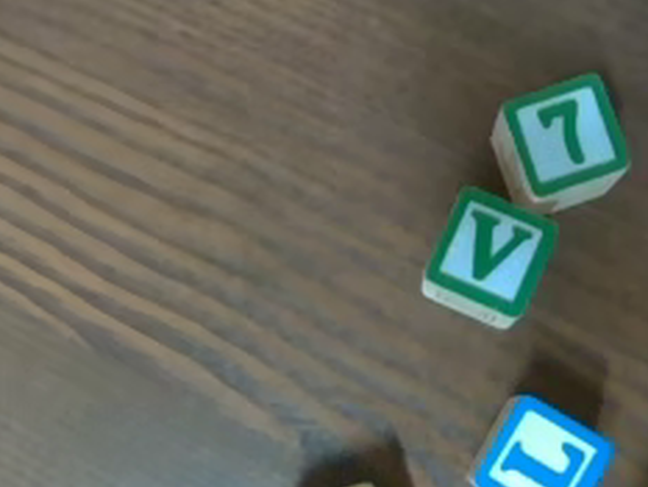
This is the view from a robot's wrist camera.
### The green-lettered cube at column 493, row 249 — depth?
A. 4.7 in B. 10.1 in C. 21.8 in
B

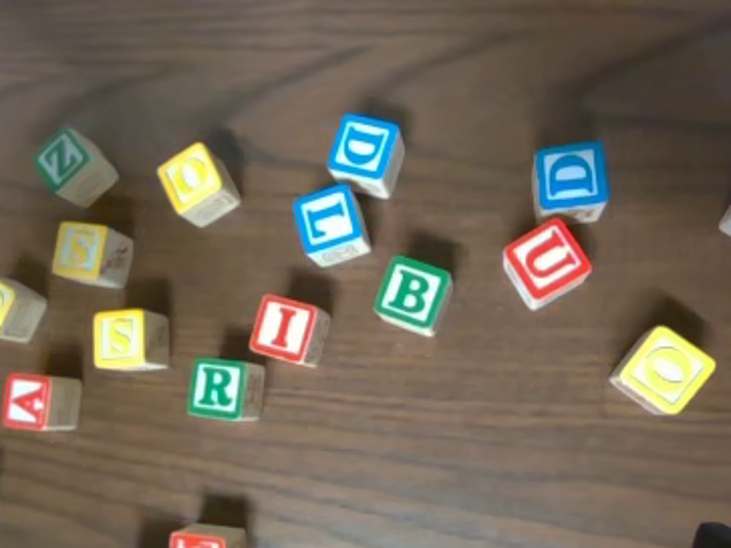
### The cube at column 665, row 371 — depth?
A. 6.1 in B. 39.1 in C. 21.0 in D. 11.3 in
D

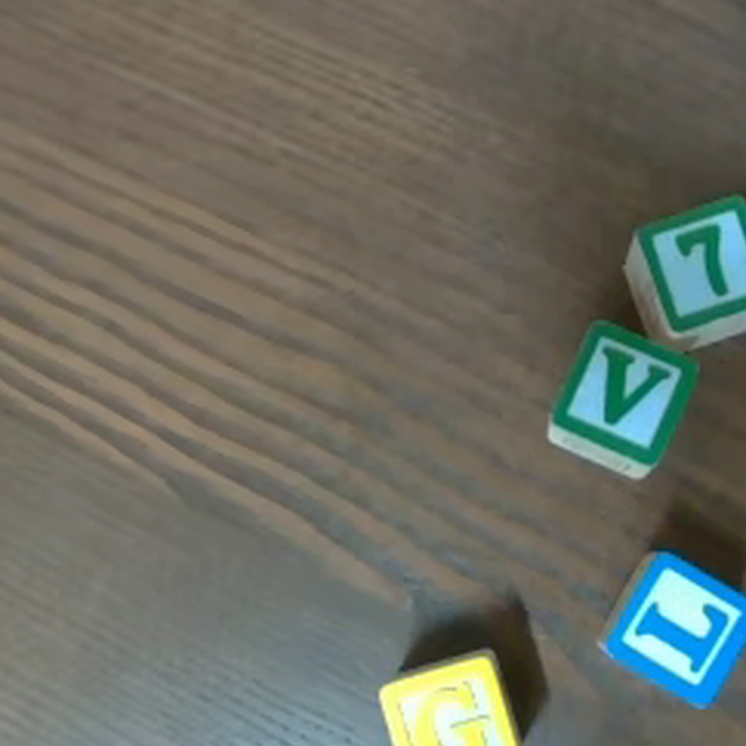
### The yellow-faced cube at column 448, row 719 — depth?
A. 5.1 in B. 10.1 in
B

